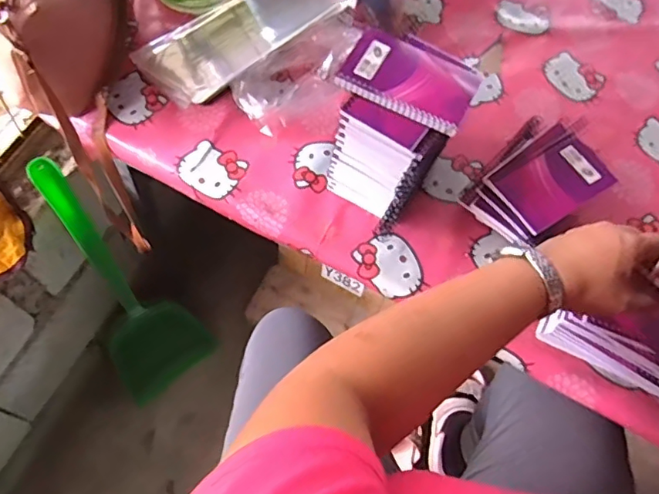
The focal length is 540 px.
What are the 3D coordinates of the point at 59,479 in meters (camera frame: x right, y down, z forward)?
(-0.601, 0.519, 1.154)

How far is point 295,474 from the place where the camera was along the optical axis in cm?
22.3

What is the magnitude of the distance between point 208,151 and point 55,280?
46.9 centimetres

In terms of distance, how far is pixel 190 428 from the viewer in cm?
123.5

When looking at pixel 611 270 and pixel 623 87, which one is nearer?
pixel 611 270

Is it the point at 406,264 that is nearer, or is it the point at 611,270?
the point at 611,270

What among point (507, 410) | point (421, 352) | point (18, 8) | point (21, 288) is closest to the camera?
point (421, 352)

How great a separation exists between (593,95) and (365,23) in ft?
1.069

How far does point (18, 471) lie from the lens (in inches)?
42.84

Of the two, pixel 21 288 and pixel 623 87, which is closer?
pixel 623 87

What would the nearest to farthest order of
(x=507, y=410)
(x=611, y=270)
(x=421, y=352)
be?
(x=421, y=352) → (x=611, y=270) → (x=507, y=410)

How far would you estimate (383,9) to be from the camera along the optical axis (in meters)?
0.752

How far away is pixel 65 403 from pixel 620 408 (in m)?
1.105

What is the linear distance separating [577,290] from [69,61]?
59.1cm

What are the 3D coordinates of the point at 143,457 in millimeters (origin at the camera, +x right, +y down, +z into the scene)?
(-406, 458, 1138)

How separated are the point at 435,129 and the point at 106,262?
24.26 inches

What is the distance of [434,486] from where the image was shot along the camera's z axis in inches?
11.81

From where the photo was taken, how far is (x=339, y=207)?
65.9cm

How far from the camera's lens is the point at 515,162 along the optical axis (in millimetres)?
644

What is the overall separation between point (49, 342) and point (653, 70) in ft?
3.630

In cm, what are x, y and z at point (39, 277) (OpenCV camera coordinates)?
(-50.5, 5.3, 91.5)

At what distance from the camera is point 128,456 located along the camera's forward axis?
45.35 inches

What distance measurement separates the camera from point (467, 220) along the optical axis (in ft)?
2.181
